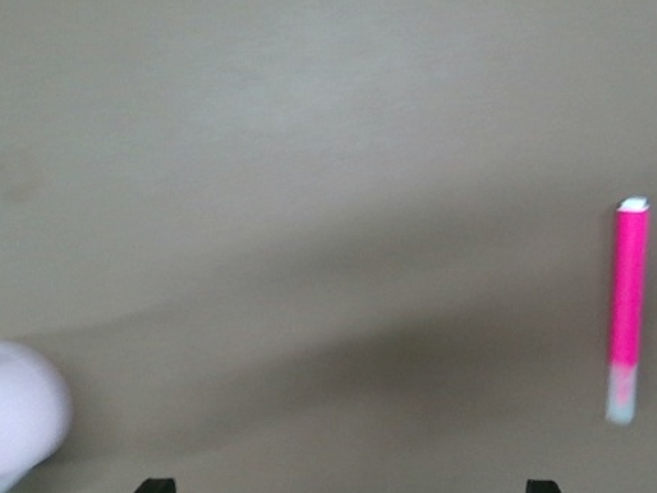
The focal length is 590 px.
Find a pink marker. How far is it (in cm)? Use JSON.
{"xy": [633, 210], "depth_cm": 32.8}
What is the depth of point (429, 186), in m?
0.328
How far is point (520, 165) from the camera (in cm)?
32.7
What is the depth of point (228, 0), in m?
0.303
